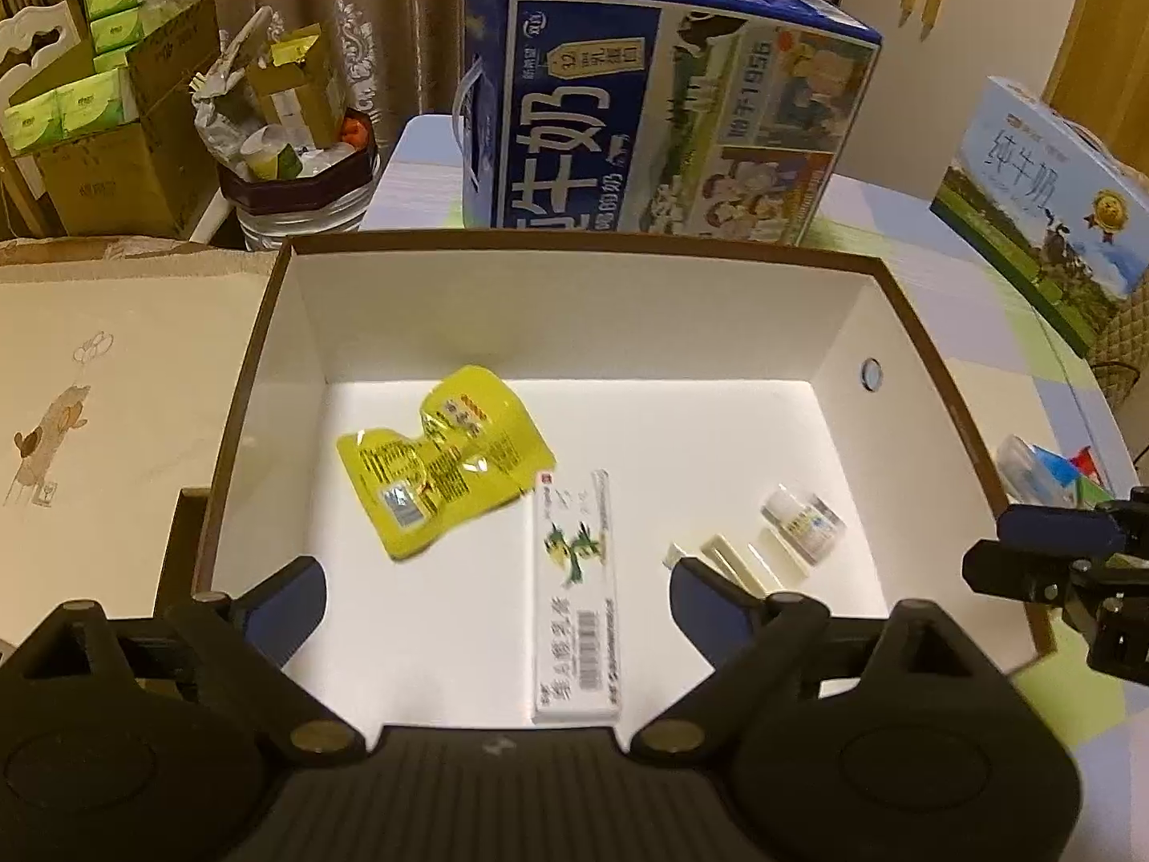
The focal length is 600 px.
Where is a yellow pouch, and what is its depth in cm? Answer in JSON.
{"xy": [441, 457], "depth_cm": 32.6}
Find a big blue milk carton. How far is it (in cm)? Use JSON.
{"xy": [658, 135], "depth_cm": 34.9}
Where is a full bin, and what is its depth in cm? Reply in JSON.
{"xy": [296, 151], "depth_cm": 93.4}
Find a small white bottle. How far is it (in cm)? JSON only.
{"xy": [802, 524], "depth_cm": 30.6}
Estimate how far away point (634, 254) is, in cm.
30.1
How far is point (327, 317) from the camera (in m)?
0.328
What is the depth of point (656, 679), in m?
0.276
